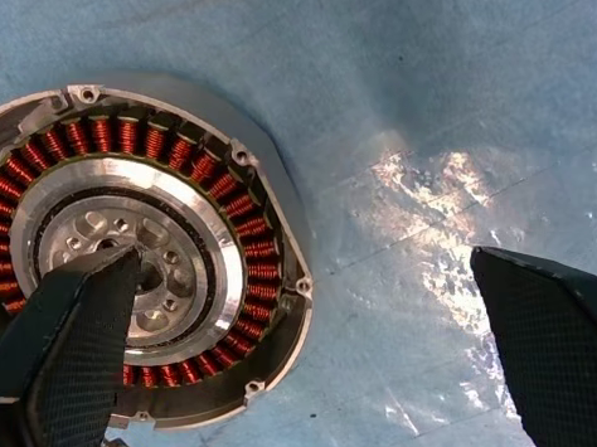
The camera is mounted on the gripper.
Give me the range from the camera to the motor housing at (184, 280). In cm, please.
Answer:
12.2 cm
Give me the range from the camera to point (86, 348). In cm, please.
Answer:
7.3 cm
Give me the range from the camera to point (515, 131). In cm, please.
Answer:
12.6 cm
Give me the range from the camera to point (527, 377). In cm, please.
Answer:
8.7 cm
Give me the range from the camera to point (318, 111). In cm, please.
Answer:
12.7 cm
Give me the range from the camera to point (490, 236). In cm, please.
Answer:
13.9 cm
